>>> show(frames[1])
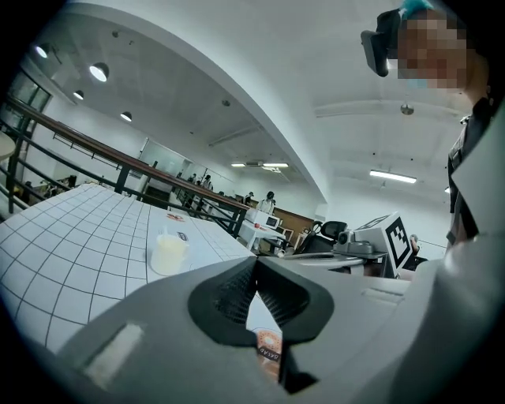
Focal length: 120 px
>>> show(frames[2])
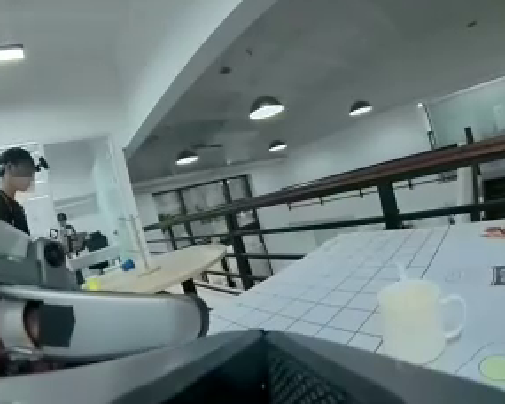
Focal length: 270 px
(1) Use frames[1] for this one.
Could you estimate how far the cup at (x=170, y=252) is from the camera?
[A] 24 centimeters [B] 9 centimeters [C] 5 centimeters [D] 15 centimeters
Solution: A
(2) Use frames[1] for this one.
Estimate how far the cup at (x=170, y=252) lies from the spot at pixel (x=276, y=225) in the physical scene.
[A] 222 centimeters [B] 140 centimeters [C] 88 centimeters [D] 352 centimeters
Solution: A
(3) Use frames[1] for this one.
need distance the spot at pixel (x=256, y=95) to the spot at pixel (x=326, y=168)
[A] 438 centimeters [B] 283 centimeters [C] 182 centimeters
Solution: B
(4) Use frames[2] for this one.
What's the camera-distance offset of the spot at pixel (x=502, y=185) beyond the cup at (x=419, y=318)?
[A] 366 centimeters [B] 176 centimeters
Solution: A
